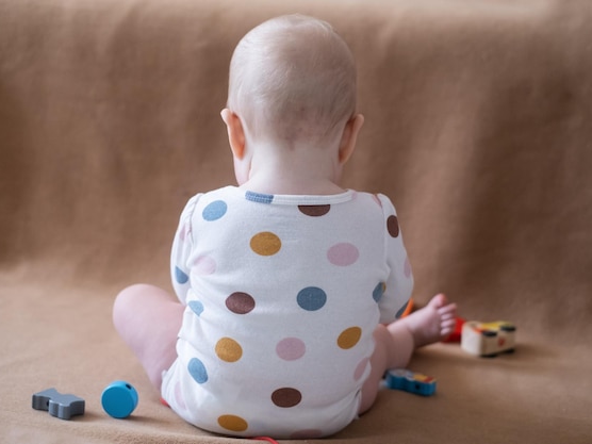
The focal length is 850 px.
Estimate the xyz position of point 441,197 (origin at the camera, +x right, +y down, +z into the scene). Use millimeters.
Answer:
(287, -48, 1671)

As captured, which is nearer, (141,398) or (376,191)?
(141,398)

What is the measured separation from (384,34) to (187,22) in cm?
41

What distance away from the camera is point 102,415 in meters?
1.12

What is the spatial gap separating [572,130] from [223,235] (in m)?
0.88

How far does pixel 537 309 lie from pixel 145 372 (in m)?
0.77

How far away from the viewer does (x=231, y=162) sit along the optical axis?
1747 millimetres

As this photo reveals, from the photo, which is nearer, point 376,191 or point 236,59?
point 236,59

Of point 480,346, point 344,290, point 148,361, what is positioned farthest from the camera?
point 480,346

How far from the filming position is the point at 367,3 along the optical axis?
175 centimetres

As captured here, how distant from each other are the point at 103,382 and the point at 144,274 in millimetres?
511

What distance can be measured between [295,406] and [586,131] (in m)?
0.89

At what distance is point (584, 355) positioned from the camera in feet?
5.07

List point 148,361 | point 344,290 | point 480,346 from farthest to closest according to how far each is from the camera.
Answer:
point 480,346
point 148,361
point 344,290

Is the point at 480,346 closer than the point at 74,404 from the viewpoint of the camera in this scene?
No

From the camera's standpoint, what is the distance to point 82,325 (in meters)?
1.54

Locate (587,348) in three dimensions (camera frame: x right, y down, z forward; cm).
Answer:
(54, 24, 158)

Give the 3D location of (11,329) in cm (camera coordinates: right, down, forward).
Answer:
(-50, 19, 147)

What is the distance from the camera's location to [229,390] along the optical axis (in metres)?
1.04

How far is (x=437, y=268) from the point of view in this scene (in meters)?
1.68

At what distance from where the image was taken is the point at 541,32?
5.41 feet

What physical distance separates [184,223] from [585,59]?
0.93 meters

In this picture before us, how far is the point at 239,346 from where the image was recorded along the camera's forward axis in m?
1.03
